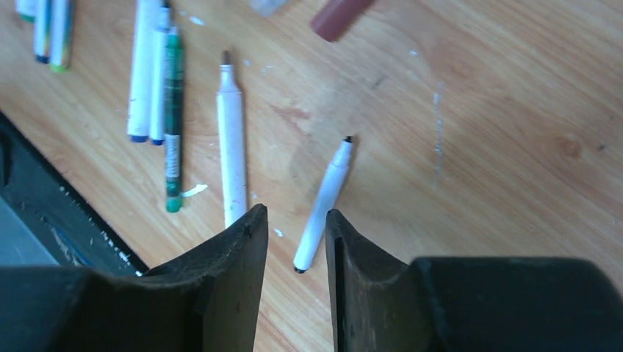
### What side-to-side motion aligns the claw with the blue cap seen at column 135, row 138? No need to be exact. Tell me briefly.
I'd say 4 inches left.

### is it lined up with the white pen seen at column 336, row 172 within 1.8 inches or not
Yes

### Is the blue cap seen at column 135, row 138 still farther away than 2 inches along the line the tool tip is pointing?
Yes

